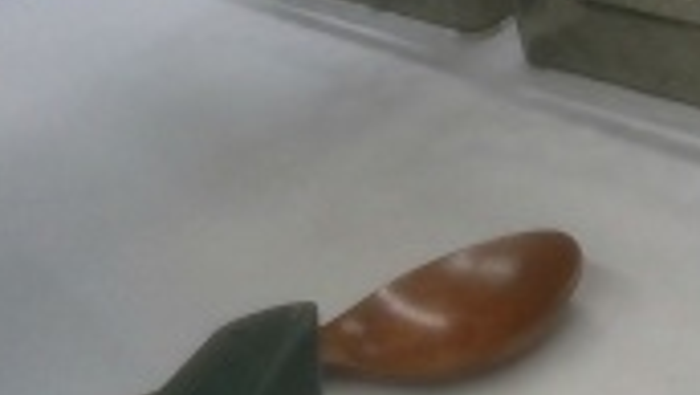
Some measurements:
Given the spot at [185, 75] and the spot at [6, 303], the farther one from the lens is the spot at [185, 75].
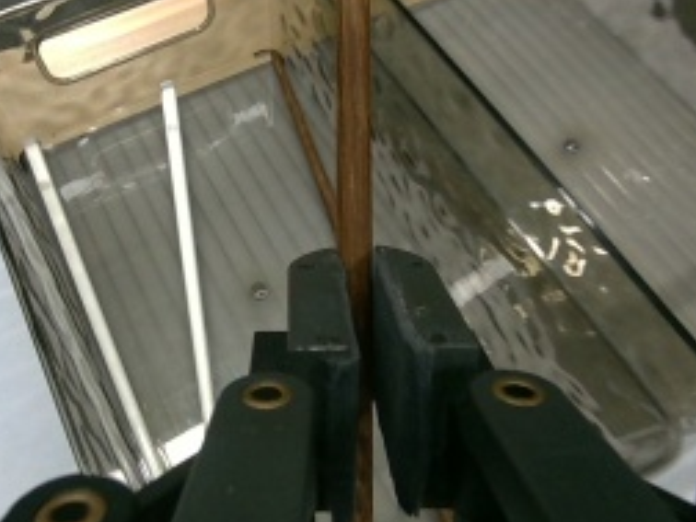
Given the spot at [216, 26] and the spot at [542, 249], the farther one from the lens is the spot at [216, 26].
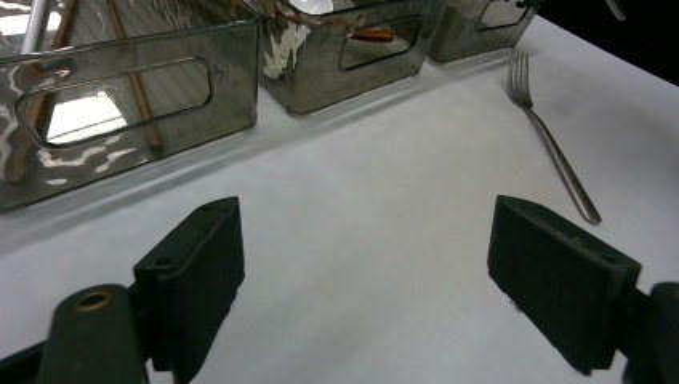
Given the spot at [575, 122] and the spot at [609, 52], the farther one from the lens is the spot at [609, 52].
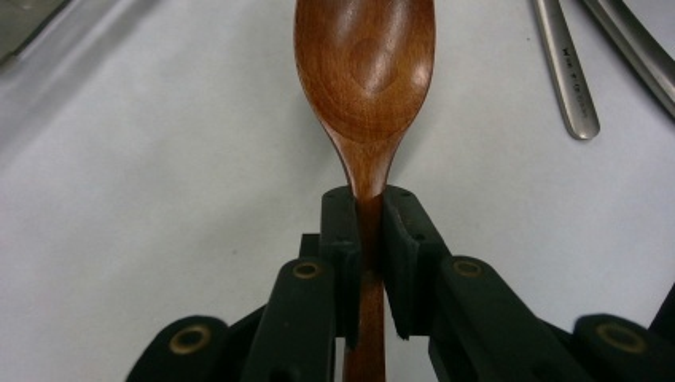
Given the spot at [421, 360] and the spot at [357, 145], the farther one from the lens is the spot at [421, 360].
